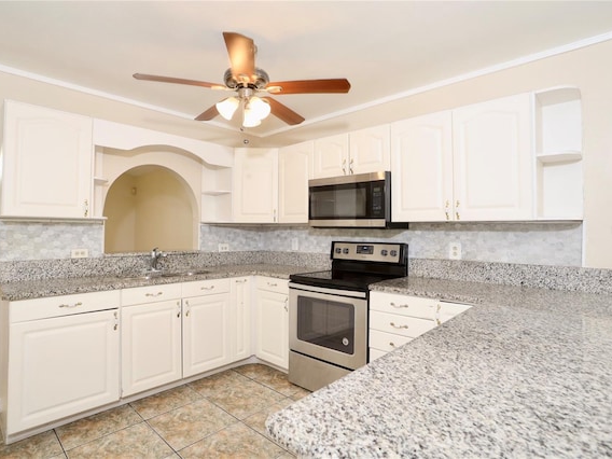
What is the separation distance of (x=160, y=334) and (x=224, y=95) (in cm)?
199

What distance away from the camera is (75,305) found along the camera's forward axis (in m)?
2.16

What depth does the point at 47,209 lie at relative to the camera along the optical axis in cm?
229

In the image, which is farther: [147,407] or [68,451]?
[147,407]

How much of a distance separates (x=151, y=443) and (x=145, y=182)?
17.3 ft

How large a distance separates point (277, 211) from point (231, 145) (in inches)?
41.5

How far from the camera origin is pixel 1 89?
2.41m

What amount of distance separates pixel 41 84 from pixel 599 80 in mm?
3709

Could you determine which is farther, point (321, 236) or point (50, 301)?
point (321, 236)

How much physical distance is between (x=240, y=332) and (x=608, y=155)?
287 centimetres

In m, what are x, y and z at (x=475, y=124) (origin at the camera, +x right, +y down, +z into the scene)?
(1.06, -0.66, 2.17)

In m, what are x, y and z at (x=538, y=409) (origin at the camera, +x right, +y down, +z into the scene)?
(0.42, 0.33, 0.63)

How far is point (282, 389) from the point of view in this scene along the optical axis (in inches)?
107

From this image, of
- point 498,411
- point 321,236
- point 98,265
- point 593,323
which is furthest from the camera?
point 321,236

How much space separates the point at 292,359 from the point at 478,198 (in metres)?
1.81

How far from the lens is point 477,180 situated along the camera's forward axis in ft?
7.10

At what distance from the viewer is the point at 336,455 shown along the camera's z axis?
518 mm

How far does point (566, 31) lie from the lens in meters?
1.99

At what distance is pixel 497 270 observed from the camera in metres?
2.33

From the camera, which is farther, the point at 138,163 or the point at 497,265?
the point at 138,163

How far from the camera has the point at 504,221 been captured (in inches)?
83.1

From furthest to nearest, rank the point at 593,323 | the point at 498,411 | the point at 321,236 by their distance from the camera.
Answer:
the point at 321,236, the point at 593,323, the point at 498,411

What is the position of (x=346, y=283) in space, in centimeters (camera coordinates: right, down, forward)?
(28, 38, 241)
